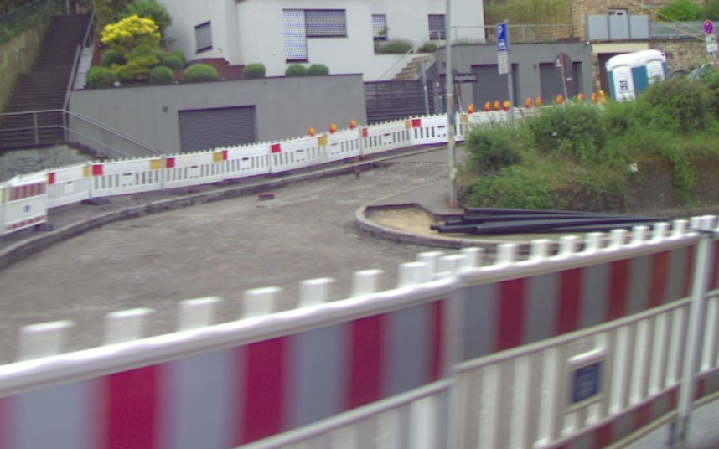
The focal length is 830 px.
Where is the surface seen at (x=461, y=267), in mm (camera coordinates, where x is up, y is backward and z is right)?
(-625, -13370, 1520)

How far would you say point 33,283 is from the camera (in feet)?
39.7

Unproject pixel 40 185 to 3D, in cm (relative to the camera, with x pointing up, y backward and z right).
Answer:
(75, -1692, -675)

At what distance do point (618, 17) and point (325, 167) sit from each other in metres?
17.3

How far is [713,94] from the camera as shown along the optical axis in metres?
22.6

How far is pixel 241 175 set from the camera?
1002 inches

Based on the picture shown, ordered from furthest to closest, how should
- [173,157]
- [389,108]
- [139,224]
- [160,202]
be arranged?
[389,108] > [173,157] > [160,202] > [139,224]

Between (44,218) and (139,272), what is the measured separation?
5677mm

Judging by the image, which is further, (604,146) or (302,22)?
(302,22)

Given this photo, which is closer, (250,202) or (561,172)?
(561,172)

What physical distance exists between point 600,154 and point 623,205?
3.92ft

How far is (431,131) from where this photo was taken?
29319mm

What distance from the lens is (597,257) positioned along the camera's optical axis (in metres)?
14.7

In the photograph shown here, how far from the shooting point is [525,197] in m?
17.3

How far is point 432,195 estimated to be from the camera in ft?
61.2

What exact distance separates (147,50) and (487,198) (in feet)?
55.4

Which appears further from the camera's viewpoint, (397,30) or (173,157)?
(397,30)

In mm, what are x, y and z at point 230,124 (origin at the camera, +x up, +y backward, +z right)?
(3228, -27582, -4370)

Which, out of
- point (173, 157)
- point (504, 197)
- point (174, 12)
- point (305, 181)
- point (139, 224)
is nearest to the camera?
point (504, 197)

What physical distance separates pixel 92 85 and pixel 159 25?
7727mm

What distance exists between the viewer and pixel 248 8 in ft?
99.6

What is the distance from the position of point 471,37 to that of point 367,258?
21251 millimetres

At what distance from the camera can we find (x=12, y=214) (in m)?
15.6
